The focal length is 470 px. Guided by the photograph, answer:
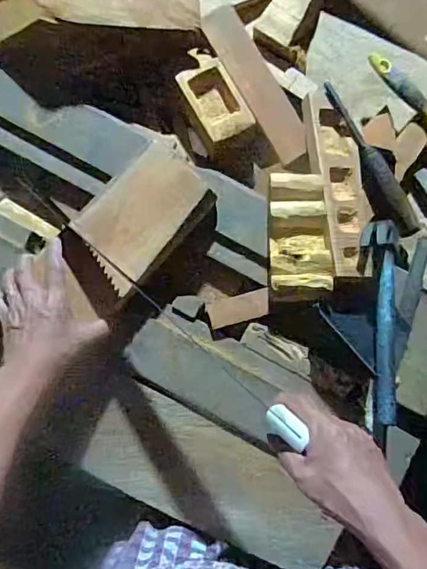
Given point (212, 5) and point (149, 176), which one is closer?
point (149, 176)

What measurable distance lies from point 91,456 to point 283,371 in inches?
9.58

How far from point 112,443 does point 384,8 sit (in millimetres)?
1523

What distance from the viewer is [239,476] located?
1.854 feet

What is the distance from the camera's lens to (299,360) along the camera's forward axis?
22.22 inches

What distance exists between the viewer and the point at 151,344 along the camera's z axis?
57.7cm

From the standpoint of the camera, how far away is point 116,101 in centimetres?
62.5

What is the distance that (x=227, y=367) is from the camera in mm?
578

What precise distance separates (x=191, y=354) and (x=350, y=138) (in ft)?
1.14

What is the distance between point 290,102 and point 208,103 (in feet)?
0.36

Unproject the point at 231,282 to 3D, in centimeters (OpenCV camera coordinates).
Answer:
(2.4, -0.2, 60.1)

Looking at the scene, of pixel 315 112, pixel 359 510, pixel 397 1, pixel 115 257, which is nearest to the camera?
pixel 359 510

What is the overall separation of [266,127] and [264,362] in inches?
12.43

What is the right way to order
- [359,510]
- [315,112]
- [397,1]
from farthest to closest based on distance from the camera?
[397,1] → [315,112] → [359,510]

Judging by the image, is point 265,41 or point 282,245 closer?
point 282,245

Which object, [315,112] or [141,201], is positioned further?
[315,112]

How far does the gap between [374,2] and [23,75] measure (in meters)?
1.29

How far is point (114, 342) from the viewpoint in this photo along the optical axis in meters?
0.57

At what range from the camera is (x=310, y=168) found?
0.61 meters

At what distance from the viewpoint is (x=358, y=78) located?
0.66 metres

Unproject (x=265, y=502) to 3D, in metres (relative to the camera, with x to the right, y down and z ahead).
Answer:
(0.062, 0.262, 0.562)

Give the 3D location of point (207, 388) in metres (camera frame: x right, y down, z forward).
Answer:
(-0.006, 0.127, 0.579)

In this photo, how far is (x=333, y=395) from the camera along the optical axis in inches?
22.01
